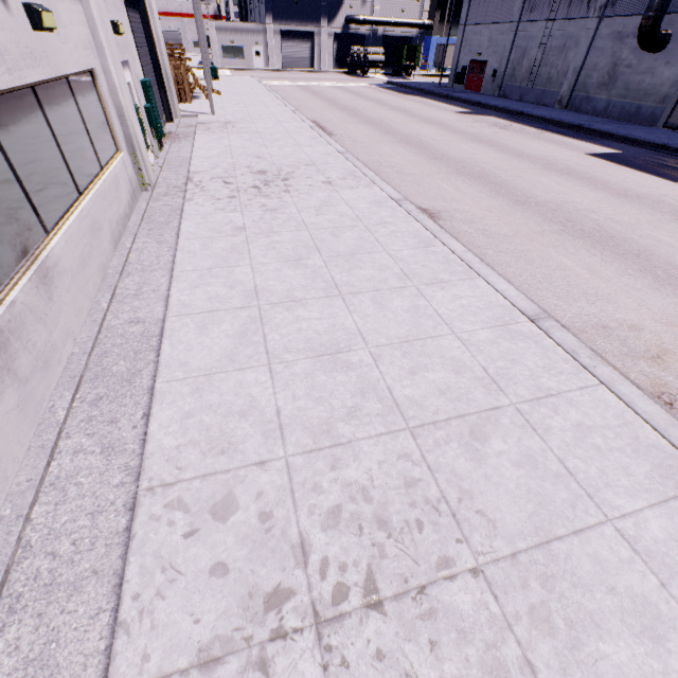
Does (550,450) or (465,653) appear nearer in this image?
(465,653)

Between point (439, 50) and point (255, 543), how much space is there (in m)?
68.3

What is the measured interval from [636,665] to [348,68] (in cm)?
6526

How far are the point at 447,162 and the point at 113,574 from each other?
14.5 meters

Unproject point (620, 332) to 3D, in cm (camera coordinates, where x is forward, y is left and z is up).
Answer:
(522, -433, 11)

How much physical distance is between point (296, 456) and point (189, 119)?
1982cm

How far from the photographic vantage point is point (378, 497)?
9.52 ft

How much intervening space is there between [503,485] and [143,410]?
12.1ft

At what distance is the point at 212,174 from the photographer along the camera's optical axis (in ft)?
31.9

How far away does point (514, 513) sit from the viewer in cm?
284

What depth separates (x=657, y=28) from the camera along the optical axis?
1798 centimetres

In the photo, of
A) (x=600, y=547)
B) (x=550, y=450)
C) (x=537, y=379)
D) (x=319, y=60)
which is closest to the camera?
(x=600, y=547)

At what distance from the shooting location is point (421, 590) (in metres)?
2.41

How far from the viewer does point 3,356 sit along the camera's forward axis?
309 centimetres

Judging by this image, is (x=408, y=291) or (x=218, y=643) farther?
(x=408, y=291)

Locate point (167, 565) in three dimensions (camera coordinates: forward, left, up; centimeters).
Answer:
(247, 125, -165)

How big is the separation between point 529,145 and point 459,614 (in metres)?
19.0

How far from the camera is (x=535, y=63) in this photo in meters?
26.6

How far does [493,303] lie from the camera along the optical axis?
205 inches

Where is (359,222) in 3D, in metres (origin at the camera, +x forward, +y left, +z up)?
(7.41, -0.45, 2.54)

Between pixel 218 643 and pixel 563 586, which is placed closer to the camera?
pixel 218 643

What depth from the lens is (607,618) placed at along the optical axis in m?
2.33

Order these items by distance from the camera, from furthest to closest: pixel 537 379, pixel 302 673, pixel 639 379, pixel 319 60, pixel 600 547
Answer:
pixel 319 60, pixel 639 379, pixel 537 379, pixel 600 547, pixel 302 673
